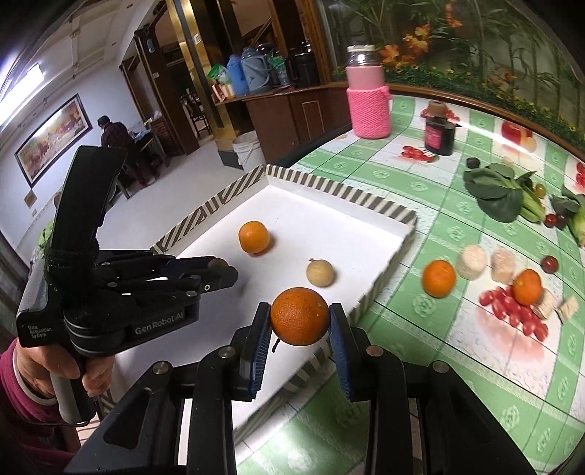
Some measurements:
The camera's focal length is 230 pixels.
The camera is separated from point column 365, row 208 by 22 cm.
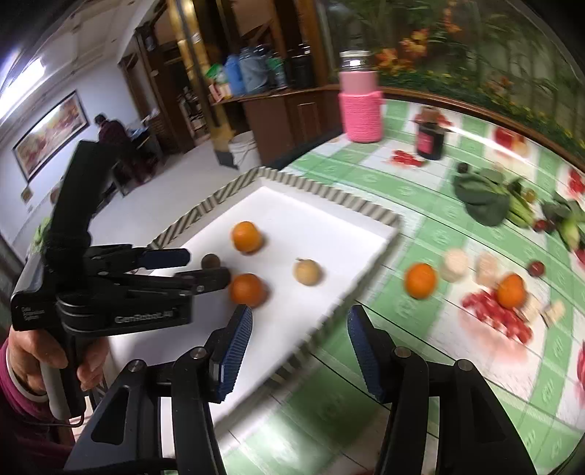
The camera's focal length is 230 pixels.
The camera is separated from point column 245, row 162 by 179 cm.
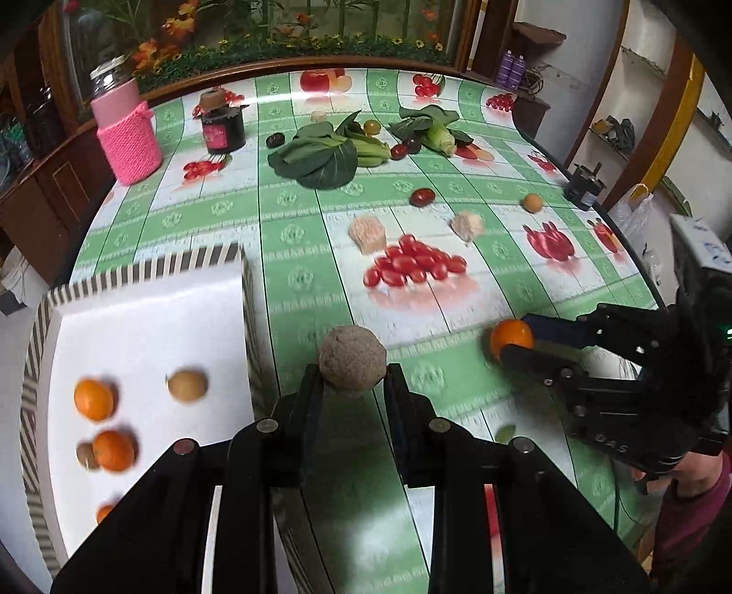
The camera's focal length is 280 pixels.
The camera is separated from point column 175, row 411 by 15 cm.
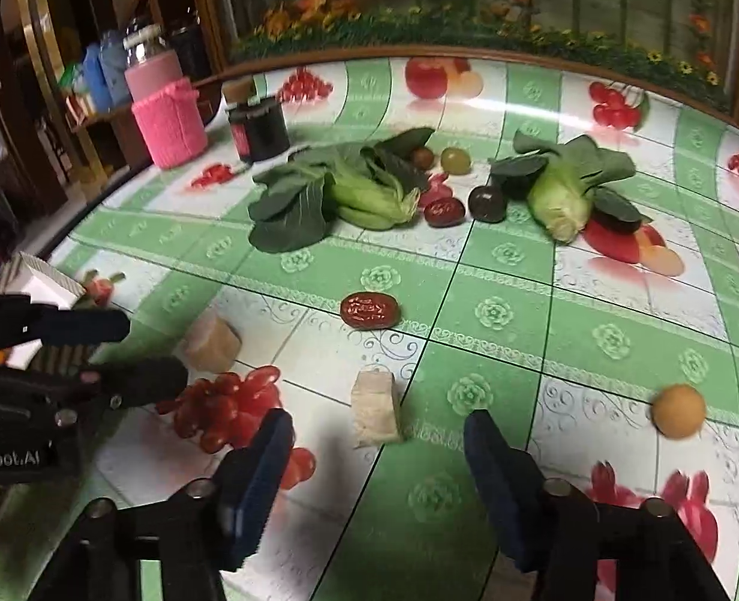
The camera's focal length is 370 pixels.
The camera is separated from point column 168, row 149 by 38 cm.
